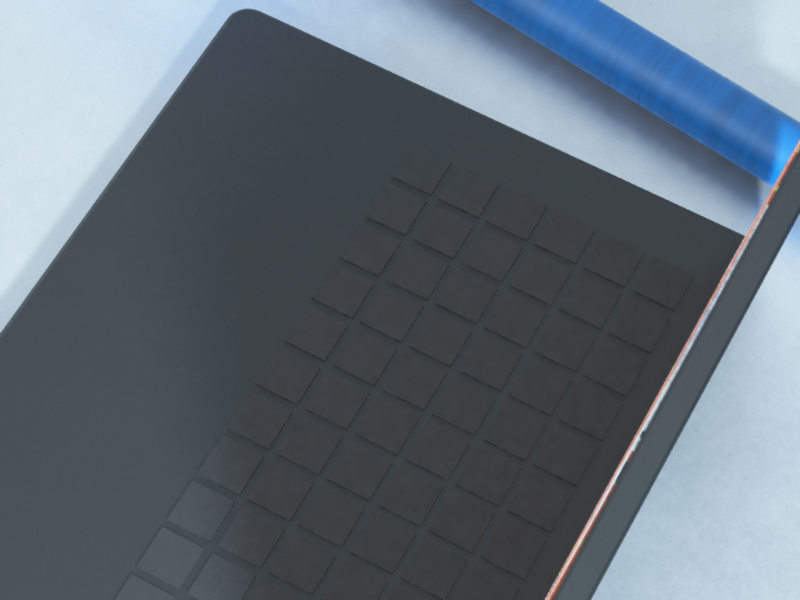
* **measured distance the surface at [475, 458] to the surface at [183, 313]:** 11.3 centimeters
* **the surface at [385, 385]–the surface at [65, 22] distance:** 19.8 centimeters
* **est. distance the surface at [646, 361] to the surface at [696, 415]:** 2.6 centimeters
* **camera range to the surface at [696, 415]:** 80.7 centimeters
